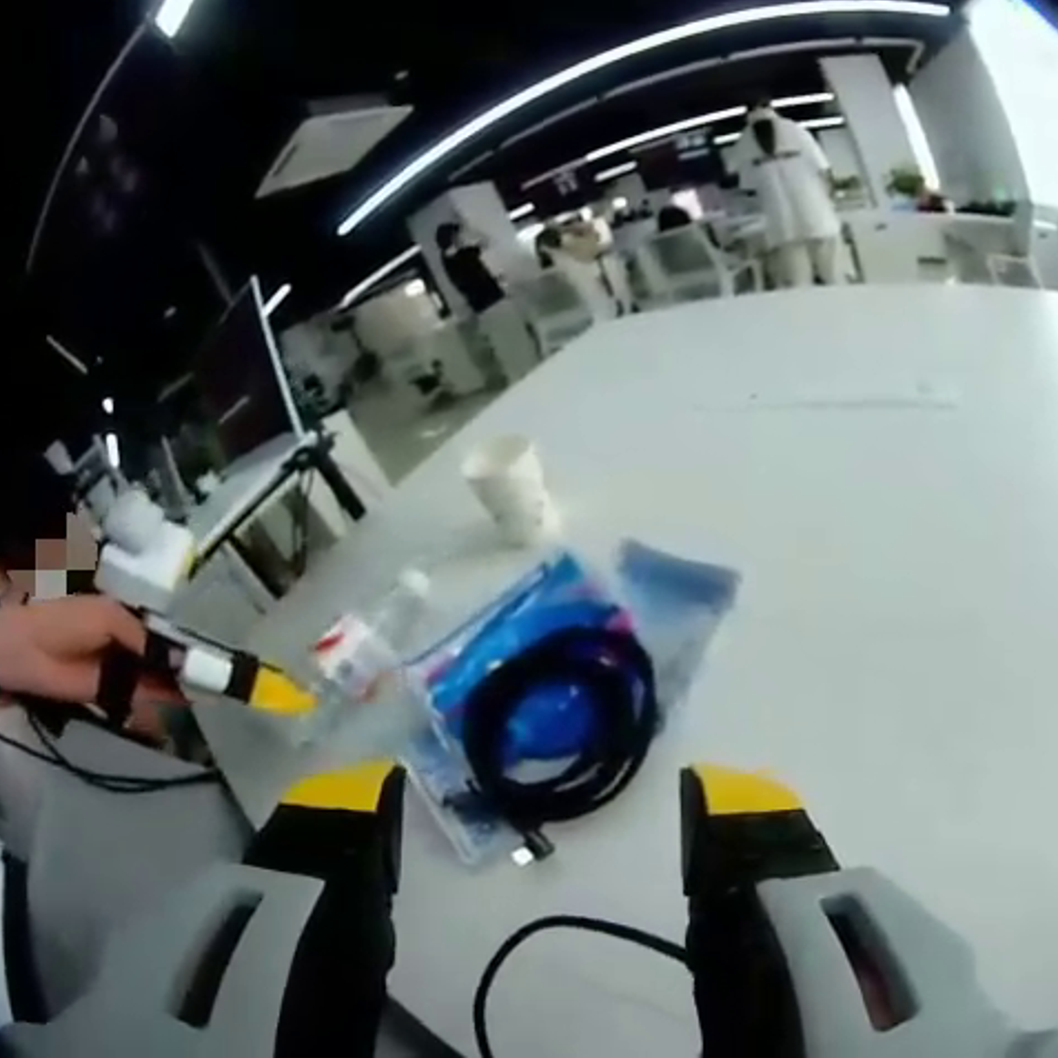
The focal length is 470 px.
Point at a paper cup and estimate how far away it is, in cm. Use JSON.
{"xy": [524, 509], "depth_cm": 39.0}
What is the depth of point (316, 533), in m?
1.905
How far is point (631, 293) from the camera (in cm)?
294.3
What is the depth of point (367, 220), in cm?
370.4
